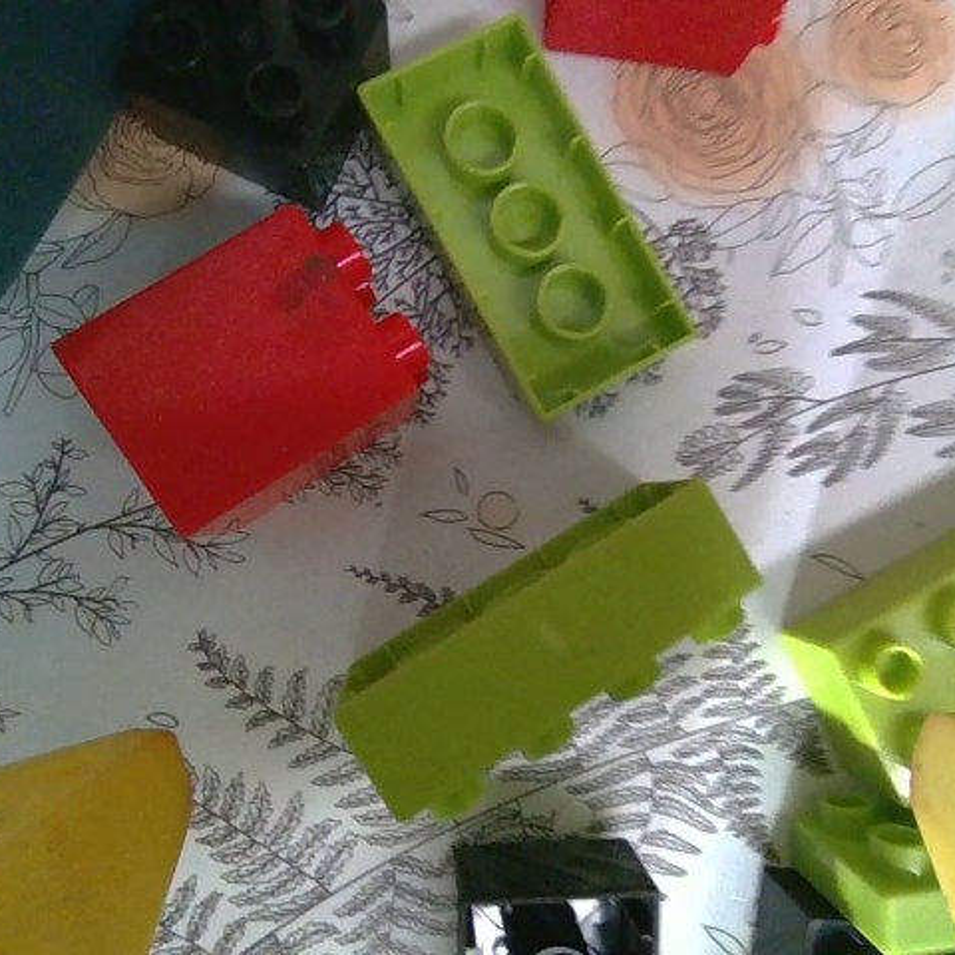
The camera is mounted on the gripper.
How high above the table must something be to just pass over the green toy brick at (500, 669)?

It reaches 3.2 cm.

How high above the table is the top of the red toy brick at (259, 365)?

Its top is 3.1 cm up.

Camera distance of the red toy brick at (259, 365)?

About 10.7 cm from the camera.

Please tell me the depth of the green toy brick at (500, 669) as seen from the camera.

Roughly 11.0 cm from the viewpoint.

